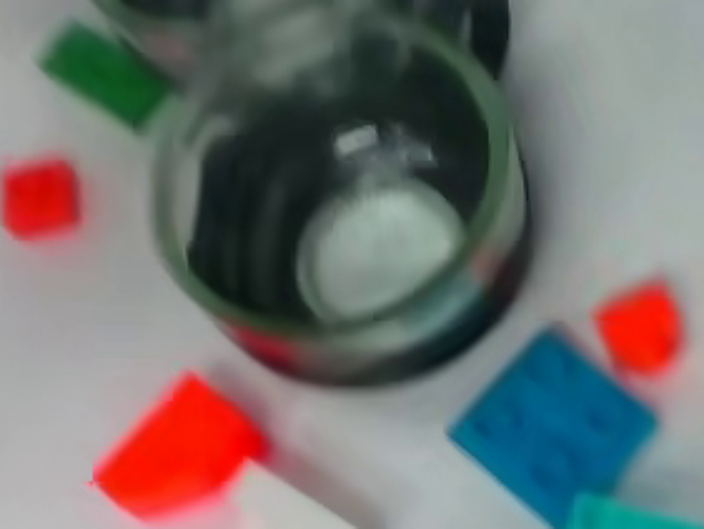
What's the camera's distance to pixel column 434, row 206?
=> ~34.6 cm.
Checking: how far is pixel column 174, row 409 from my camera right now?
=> ~32.6 cm.
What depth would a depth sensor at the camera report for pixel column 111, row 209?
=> ~37.1 cm.
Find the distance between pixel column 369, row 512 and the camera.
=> ~32.1 cm.
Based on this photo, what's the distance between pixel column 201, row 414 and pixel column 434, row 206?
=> ~7.1 cm.
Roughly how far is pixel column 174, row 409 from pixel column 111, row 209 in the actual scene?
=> ~6.6 cm.
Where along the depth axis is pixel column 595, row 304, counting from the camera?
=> ~32.5 cm.
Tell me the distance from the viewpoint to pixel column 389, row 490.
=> ~32.2 cm.
